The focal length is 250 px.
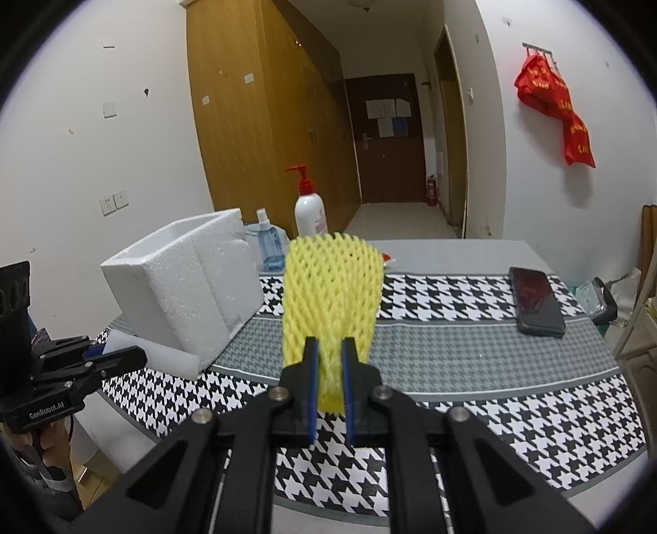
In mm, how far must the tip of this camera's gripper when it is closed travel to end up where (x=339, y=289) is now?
33

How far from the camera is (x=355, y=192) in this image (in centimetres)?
344.0

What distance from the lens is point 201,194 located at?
1.501 meters

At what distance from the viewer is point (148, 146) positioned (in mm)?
1013

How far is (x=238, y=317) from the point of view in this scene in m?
0.347

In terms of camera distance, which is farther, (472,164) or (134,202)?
(472,164)

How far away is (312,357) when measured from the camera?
0.100m

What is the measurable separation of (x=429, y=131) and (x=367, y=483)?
393.8cm

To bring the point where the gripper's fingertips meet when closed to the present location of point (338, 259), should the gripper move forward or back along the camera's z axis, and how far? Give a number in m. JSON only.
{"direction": "forward", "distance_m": 0.028}

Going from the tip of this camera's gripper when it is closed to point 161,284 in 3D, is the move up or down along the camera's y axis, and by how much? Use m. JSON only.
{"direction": "up", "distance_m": 0.032}

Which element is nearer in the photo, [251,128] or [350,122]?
[251,128]

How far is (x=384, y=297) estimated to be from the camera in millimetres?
374

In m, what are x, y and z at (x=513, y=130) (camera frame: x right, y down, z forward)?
(0.902, -0.727, 0.816)

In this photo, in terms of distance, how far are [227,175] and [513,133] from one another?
5.612ft

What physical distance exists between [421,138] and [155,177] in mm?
3415

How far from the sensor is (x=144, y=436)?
0.190 metres

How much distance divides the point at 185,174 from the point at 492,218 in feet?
6.349

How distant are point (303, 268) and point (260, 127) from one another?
1478 mm

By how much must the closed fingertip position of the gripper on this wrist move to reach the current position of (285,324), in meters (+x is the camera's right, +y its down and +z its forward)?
(-0.027, -0.010, 0.017)

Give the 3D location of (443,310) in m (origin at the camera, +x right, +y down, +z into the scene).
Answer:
(0.157, 0.042, 0.320)

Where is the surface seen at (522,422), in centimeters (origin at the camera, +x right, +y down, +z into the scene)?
(18.2, 13.4, 15.5)

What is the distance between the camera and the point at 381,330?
312mm

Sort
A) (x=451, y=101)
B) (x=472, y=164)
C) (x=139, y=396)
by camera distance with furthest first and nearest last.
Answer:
(x=451, y=101) > (x=472, y=164) > (x=139, y=396)

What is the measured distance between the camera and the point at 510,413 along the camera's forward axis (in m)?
0.168

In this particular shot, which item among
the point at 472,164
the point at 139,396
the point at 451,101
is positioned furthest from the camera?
the point at 451,101

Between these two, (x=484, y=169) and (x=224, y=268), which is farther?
(x=484, y=169)

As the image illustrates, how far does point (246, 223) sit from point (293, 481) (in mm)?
1674
